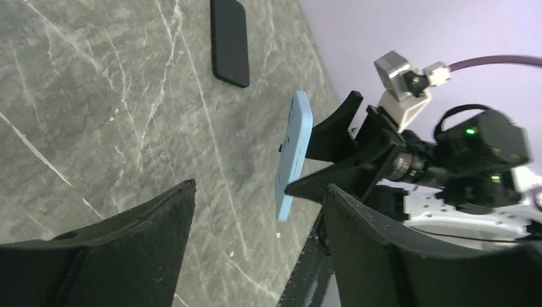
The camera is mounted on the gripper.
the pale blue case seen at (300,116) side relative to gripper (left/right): Right.
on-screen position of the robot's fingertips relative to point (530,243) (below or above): Above.
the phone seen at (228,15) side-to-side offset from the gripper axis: Left 6 cm.
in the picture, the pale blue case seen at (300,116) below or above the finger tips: Above.
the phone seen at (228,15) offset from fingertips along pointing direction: 36 cm.
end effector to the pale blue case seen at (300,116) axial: 11 cm.
